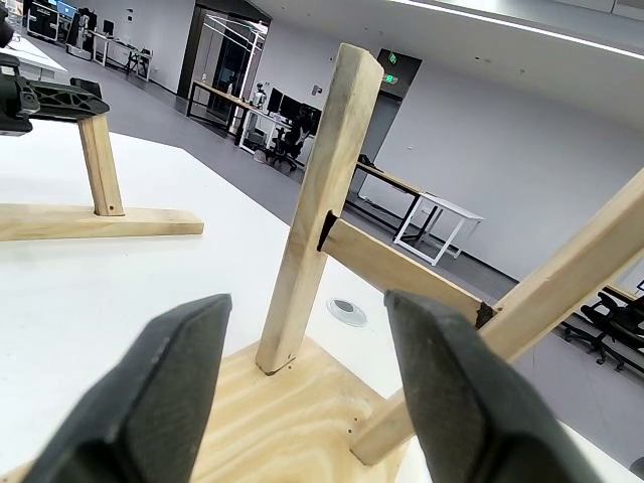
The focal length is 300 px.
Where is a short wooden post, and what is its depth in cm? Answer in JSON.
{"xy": [356, 81], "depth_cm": 15.5}
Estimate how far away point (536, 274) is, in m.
0.14
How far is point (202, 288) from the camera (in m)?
0.31
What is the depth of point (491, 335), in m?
0.14
